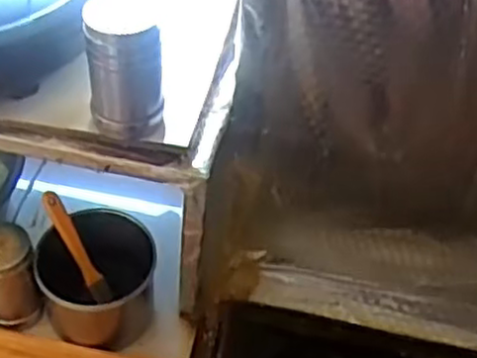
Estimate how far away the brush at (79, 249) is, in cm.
75.0
